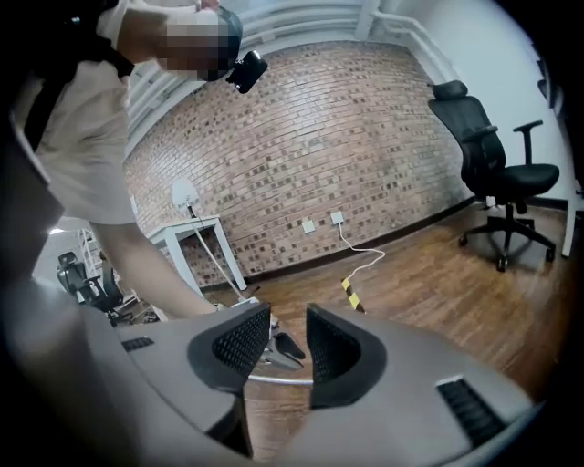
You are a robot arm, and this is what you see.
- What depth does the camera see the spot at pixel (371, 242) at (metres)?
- about 1.090 metres
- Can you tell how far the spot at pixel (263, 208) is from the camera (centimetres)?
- about 112.6 centimetres
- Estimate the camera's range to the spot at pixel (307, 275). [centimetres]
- about 108.1 centimetres
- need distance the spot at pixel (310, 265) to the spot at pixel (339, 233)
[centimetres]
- about 37.1 centimetres
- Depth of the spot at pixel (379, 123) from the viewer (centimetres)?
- about 89.9 centimetres
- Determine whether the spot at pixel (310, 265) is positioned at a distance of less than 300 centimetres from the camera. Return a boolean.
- true
